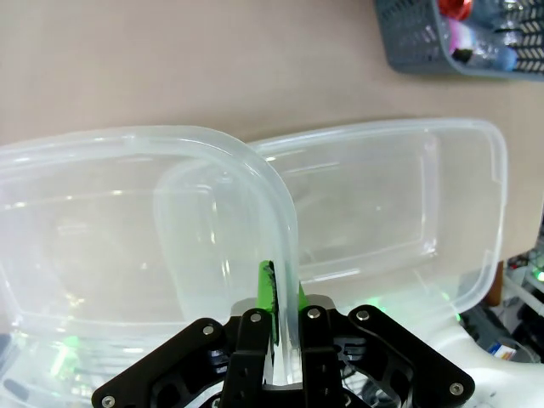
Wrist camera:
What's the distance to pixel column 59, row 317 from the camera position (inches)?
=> 13.6
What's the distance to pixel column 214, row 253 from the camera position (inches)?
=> 12.9
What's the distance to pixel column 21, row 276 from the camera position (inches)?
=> 12.7
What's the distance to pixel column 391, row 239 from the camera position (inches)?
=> 14.1
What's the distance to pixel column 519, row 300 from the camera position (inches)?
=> 62.5
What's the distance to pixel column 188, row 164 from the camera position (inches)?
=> 11.6
